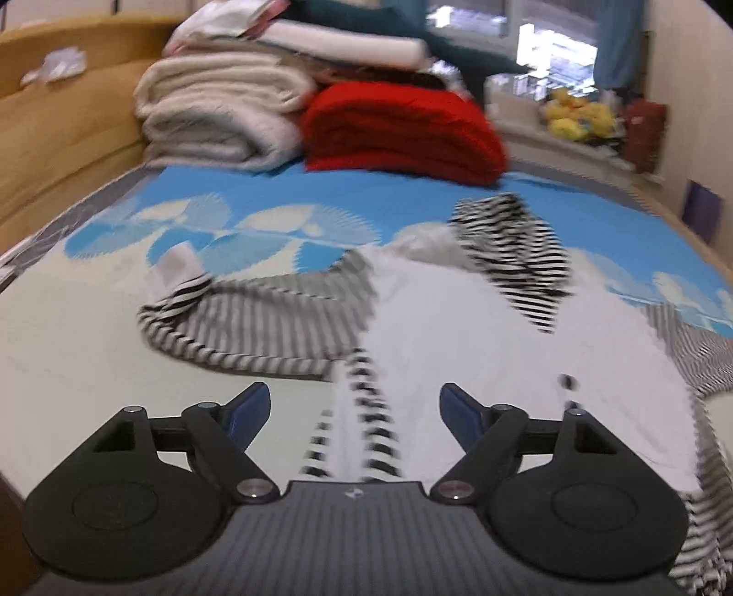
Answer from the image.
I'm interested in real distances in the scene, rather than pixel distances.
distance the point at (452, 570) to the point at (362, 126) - 930 millimetres.
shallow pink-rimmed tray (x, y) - Not visible.
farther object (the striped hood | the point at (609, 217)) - The point at (609, 217).
